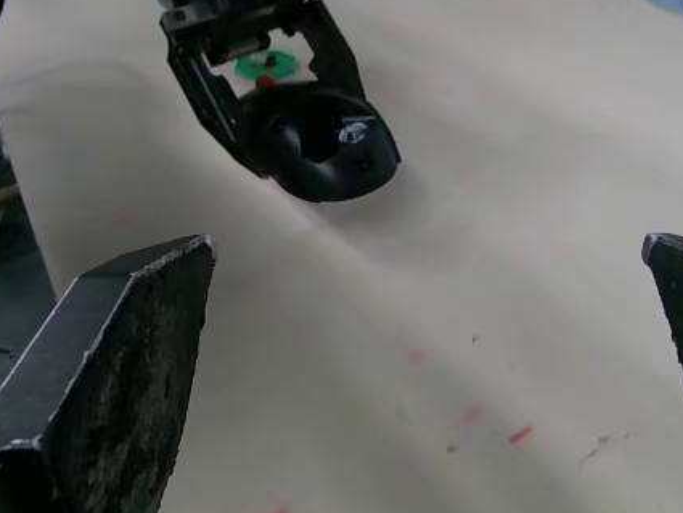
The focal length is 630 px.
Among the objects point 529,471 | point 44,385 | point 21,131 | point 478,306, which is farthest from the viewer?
point 21,131

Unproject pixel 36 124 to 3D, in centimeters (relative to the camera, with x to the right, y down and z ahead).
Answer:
(-20.2, -8.8, 42.0)

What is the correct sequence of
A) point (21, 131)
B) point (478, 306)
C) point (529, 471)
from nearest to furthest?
point (529, 471)
point (478, 306)
point (21, 131)

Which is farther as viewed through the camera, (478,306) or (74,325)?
(478,306)

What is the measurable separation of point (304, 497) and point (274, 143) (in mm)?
162

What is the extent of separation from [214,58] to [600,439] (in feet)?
0.818

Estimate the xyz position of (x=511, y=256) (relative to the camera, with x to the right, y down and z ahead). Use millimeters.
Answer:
(84, 0, 308)

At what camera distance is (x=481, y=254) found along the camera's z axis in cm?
30.9

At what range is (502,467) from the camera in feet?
0.740

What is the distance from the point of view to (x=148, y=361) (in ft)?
0.251

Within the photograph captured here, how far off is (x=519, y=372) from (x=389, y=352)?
0.176 feet

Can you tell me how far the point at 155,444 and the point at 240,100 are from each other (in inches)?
10.59

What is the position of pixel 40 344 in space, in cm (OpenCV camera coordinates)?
(-3.0, 0.9, 6.5)

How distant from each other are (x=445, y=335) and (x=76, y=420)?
22.4 cm

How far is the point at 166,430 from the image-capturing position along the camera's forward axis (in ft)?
0.267

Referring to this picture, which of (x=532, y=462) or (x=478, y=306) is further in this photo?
(x=478, y=306)

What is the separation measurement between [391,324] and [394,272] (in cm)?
3.2

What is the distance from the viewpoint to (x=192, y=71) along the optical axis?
0.997ft

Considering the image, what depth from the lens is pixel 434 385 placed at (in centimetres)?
25.4

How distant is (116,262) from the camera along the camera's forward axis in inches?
3.18

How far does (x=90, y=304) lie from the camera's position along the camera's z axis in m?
0.070

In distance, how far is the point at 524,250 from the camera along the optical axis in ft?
1.021

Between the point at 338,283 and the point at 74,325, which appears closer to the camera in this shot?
the point at 74,325
